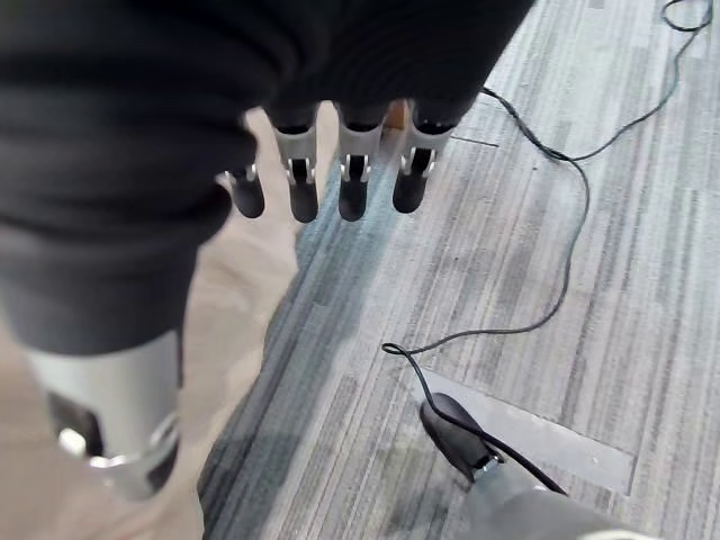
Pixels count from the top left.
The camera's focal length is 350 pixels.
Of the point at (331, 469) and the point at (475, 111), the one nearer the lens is the point at (331, 469).
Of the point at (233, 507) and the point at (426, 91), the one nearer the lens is the point at (426, 91).
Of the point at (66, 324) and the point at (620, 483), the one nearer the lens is the point at (66, 324).
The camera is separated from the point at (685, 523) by 48 centimeters.
